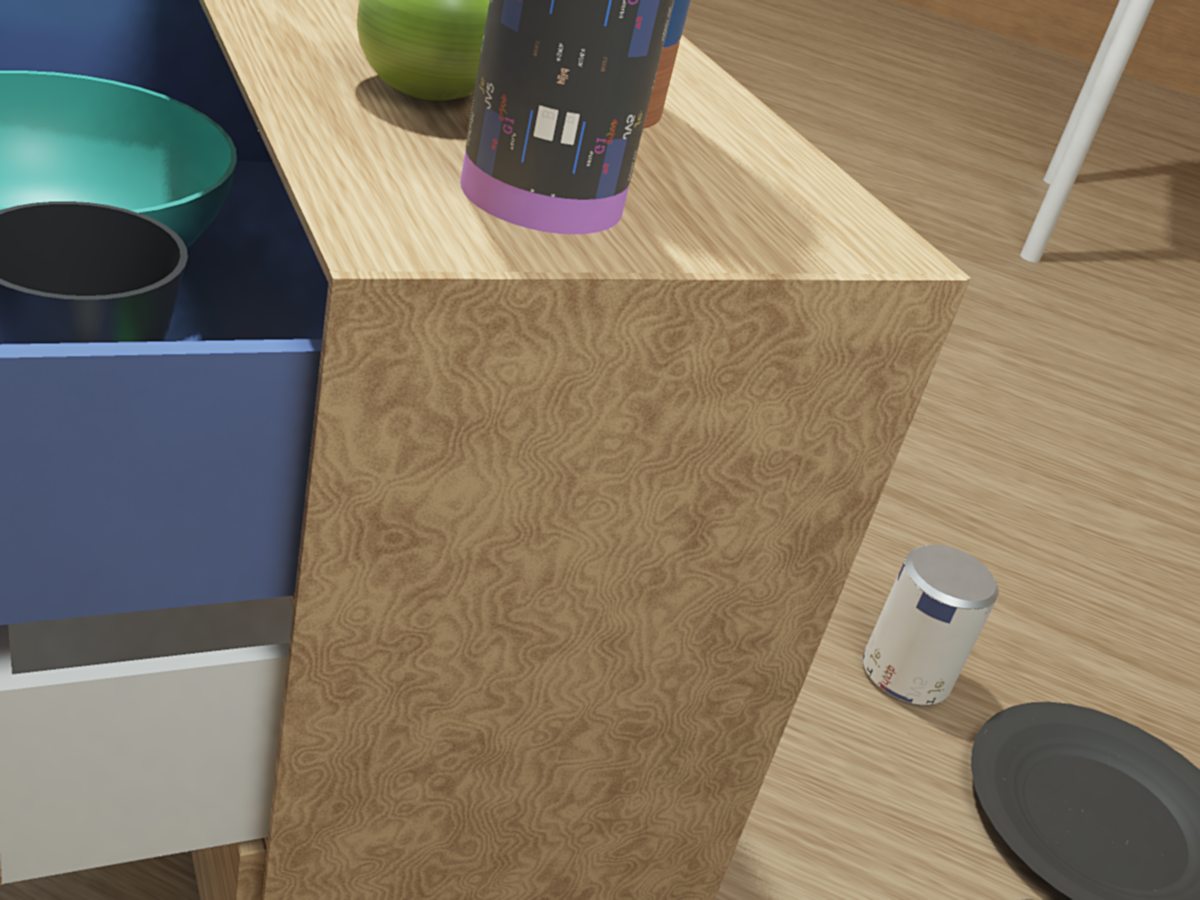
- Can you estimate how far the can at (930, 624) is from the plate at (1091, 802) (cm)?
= 17.8
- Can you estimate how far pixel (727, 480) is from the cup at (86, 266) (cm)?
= 31.8
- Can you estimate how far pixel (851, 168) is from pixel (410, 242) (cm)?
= 166.6
